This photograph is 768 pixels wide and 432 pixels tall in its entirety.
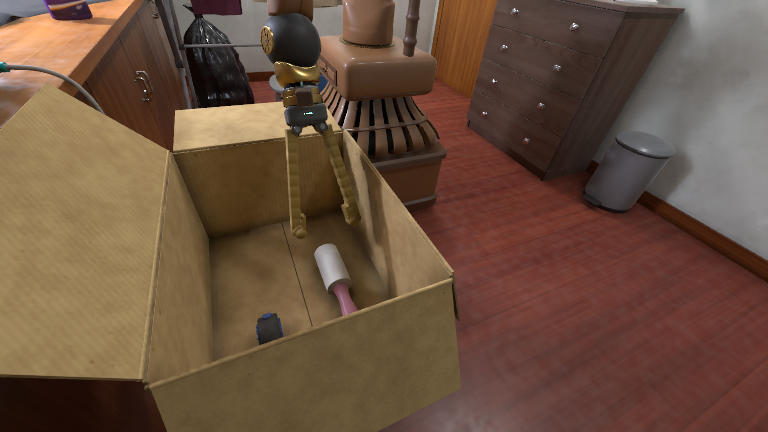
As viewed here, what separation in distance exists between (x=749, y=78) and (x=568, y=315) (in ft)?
4.166

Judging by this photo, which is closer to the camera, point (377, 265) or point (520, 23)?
point (377, 265)

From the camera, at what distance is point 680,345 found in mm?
1083

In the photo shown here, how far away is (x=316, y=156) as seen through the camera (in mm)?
696

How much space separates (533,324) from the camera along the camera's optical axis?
1101 mm

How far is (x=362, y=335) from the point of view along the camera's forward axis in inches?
13.91

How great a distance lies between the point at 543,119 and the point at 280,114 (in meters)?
1.547

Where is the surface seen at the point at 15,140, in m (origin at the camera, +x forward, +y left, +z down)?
(0.338, 0.408, -0.084)

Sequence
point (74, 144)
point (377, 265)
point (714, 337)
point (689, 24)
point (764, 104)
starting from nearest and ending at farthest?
point (74, 144) → point (377, 265) → point (714, 337) → point (764, 104) → point (689, 24)

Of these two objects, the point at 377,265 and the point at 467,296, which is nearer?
the point at 377,265

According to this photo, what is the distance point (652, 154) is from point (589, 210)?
372mm

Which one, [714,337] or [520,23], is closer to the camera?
[714,337]

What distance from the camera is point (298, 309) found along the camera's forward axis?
0.594 m

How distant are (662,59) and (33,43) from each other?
231.4 cm

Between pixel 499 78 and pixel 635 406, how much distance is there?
5.786 feet

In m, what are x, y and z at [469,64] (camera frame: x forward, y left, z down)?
(2.717, -0.763, -1.351)

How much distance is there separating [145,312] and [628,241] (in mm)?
1852

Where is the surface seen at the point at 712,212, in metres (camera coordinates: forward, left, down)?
(1.469, -1.584, -0.017)

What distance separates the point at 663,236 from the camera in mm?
1533

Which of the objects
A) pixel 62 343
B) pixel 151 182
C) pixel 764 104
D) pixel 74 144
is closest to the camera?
pixel 62 343

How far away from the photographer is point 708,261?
1421 millimetres

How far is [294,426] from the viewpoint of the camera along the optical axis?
338mm

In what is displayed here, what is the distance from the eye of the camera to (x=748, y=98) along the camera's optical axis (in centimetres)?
128.7
